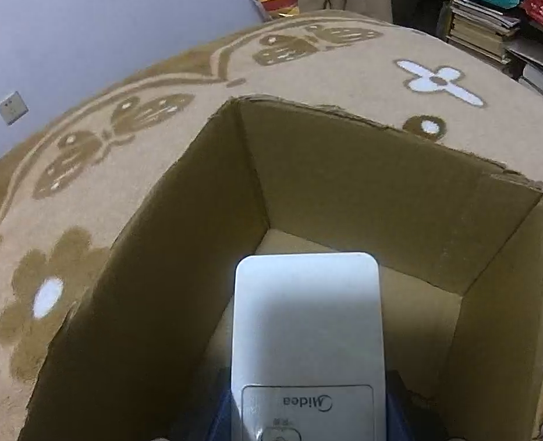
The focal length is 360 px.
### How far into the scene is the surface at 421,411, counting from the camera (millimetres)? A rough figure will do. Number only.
82

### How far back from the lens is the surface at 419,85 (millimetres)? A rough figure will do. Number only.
335

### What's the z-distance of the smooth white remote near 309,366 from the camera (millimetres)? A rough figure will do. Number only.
101

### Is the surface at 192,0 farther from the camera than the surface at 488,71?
Yes

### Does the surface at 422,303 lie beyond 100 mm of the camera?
Yes

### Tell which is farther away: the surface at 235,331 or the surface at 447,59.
surface at 447,59

